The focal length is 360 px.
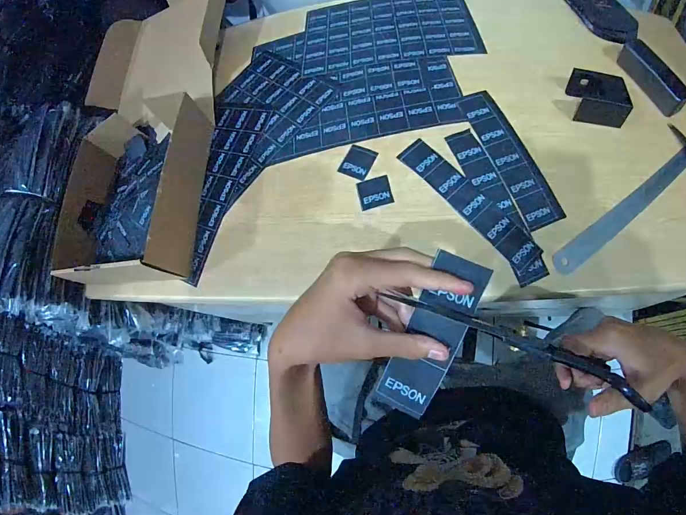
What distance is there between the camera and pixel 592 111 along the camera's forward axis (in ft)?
1.11

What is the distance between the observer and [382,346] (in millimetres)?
229

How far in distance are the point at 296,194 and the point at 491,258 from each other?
0.821 ft

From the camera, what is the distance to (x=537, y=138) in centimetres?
38.6

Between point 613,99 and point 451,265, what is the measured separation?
364 millimetres

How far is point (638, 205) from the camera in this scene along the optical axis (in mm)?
329

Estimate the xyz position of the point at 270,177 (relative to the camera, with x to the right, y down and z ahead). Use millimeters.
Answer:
(-100, -110, 469)

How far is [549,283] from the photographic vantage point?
1.123 ft

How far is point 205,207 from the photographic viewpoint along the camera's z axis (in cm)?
49.1

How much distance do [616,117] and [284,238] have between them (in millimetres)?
468

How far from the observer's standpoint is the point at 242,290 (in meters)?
0.44

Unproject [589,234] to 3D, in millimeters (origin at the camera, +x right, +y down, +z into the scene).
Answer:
(287, -29, 341)

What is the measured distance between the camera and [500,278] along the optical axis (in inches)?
13.98

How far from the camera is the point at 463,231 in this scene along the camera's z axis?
15.06 inches

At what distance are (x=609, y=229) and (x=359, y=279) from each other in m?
0.33

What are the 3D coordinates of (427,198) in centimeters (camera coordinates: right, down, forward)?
(9.8, -6.9, 40.2)

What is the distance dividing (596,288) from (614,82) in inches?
10.88
